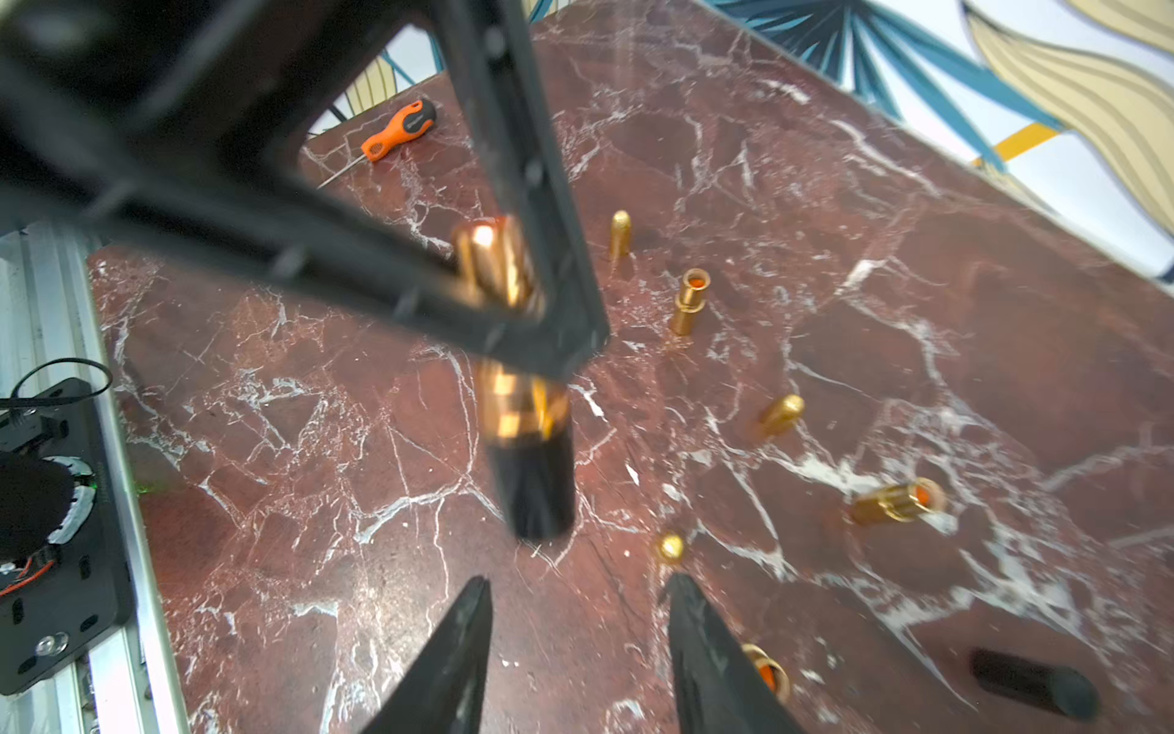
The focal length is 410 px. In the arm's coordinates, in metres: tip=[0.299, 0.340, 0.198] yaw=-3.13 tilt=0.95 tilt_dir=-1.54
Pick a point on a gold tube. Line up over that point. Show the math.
Gold tube: pixel (899, 503)
Going straight down, the gripper lands at: (584, 595)
Gap right in the image ≈ 0.175 m
Gap up in the image ≈ 0.044 m
Image right, in the arm's axes = (cos(yaw), sin(yaw)) = (cos(-3.13), sin(-3.13)) = (-1.000, -0.012)
Image up, in the arm's axes = (-sin(yaw), cos(yaw)) = (0.012, -1.000)
Move = gap right × image right + gap up × image up = 0.175 × (-1.000, -0.012) + 0.044 × (0.012, -1.000) = (-0.174, -0.046) m
New position = tip + move = (0.299, 0.340) + (-0.174, -0.046) = (0.125, 0.294) m
Distance to move = √((-0.174)² + (-0.046)²) = 0.180 m
Lined up before the move (within 0.02 m)? 0.180 ≥ 0.02, so no
